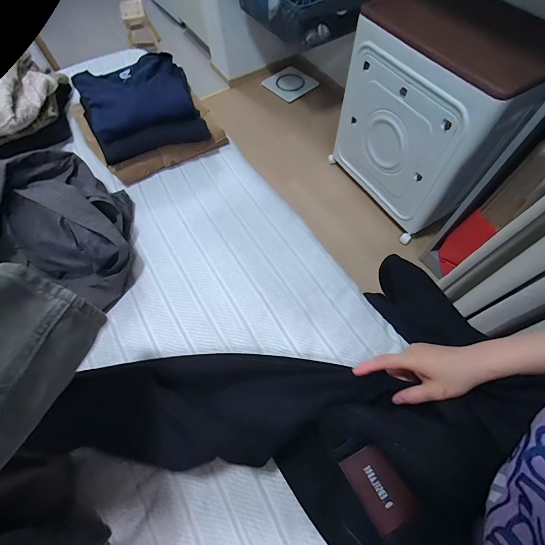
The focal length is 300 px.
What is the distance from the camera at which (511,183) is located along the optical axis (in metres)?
0.786

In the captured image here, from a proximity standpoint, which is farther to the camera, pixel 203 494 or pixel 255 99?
pixel 255 99

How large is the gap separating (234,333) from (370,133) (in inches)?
41.16

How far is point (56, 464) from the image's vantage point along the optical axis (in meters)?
0.421

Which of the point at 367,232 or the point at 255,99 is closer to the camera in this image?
the point at 367,232

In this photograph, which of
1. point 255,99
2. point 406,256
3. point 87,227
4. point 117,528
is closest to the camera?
point 117,528

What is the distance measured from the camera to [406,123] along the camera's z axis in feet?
3.310

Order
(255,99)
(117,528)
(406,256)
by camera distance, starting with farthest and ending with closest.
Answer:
(255,99) → (406,256) → (117,528)

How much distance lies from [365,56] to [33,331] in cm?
123.8

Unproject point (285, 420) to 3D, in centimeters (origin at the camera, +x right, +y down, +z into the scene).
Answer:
(1.9, 20.5, 41.1)

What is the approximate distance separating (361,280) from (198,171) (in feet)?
2.894

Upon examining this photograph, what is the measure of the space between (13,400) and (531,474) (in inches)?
17.20

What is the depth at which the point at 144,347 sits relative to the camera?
0.532m

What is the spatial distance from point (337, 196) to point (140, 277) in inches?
42.42

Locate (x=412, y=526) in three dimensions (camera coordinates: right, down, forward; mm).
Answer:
(176, 320, 372)

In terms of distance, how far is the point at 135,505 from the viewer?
1.406 feet

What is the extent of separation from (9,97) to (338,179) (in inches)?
48.81

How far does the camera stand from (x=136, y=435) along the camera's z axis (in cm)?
40.0

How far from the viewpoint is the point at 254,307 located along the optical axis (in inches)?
21.97

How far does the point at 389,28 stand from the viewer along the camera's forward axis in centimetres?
92.2

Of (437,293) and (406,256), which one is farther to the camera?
(406,256)

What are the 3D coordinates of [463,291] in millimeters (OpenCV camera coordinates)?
(594, 60, 918)

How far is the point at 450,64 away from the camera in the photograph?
813 mm
